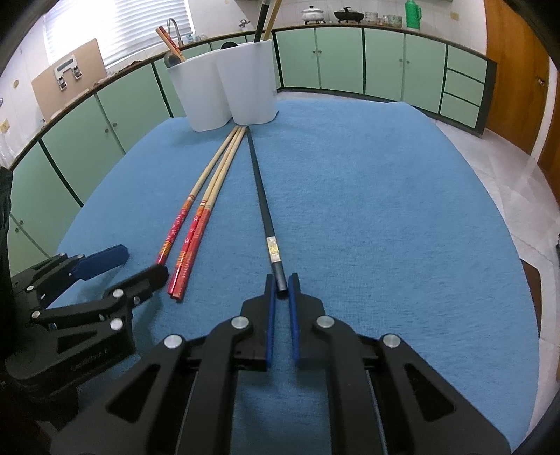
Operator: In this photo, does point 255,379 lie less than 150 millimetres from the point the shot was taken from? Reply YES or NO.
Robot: YES
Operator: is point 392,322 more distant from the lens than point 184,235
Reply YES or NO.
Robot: NO
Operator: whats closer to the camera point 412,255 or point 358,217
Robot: point 412,255
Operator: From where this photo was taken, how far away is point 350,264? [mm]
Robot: 130
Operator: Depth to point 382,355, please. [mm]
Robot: 56
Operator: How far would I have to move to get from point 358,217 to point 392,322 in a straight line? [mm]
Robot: 80
